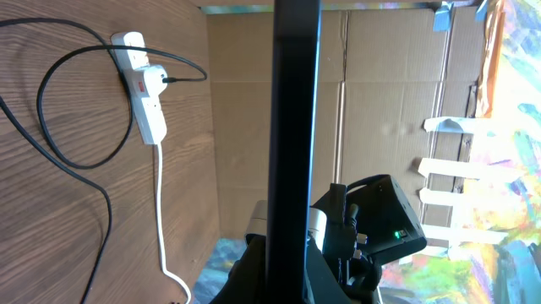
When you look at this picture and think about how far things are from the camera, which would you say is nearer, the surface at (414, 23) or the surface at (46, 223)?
The surface at (46, 223) is closer.
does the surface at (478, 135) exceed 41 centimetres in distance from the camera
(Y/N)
Y
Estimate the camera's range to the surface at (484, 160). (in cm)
Estimated at 90.0 centimetres.
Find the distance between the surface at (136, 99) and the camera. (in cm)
49.1 centimetres from the camera.
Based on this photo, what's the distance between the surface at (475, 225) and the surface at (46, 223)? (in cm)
Roughly 119.3 centimetres.
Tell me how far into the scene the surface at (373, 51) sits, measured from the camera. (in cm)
85.4 centimetres, roughly.
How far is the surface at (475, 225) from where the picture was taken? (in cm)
96.2 centimetres, roughly.
